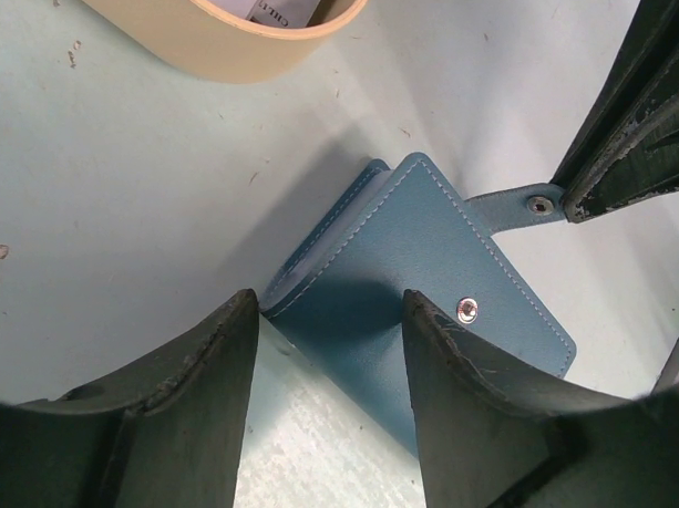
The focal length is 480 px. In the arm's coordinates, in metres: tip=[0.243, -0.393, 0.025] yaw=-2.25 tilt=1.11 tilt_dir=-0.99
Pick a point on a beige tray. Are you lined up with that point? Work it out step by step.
Beige tray: pixel (222, 48)
Spot straight below the gripper: (328, 300)
Offset right in the image: about -0.041 m
Offset up in the image: about 0.065 m
Image right, in the arm's axes = (cos(yaw), sin(yaw)) = (cos(-2.25), sin(-2.25)) = (-0.628, -0.778)
Image up, in the arm's axes = (-sin(yaw), cos(yaw)) = (0.778, -0.628)
Move = offset right * image right + offset up * image up = -0.041 * (-0.628, -0.778) + 0.065 * (0.778, -0.628) = (0.076, -0.009) m
Target = tip + move = (0.243, -0.393) + (0.076, -0.009) = (0.319, -0.402) m
Length of the move = sqrt(0.076^2 + (-0.009)^2) = 0.077 m
Lined up (within 0.02 m)? 0.077 >= 0.02, so no
